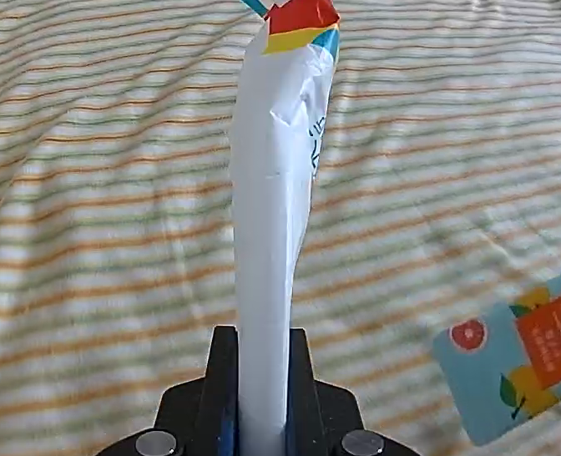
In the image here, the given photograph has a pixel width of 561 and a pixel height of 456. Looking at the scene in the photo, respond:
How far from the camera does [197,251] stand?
193mm

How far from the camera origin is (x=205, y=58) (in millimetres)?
246

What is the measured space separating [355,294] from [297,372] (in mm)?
94

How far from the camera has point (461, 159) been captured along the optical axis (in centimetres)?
23.5

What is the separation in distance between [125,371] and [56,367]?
0.03 metres

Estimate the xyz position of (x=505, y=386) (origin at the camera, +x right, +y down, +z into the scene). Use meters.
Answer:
(0.065, 0.046, 0.135)

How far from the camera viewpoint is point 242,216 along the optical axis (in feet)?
0.35

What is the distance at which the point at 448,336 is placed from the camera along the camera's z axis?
0.15 metres

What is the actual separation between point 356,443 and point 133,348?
11.1cm

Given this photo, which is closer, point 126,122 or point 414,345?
point 414,345

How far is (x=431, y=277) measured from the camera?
0.652ft

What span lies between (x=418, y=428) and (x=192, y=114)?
6.33 inches

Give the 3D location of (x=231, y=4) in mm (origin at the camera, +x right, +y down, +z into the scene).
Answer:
(-27, -127, 275)

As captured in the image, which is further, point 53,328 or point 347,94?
point 347,94

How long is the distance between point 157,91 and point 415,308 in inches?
5.91

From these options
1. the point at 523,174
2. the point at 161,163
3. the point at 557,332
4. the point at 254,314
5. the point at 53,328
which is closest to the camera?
the point at 254,314

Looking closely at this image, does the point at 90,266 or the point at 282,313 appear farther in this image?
the point at 90,266

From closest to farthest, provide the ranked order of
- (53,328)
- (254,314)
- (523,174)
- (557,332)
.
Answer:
(254,314), (557,332), (53,328), (523,174)

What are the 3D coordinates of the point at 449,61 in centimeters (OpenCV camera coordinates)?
(9.7, -9.4, 27.3)

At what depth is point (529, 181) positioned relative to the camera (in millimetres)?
234

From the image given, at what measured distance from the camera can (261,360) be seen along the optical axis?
0.09 metres

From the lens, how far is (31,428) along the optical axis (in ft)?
0.49

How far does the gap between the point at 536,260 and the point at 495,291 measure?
30 mm
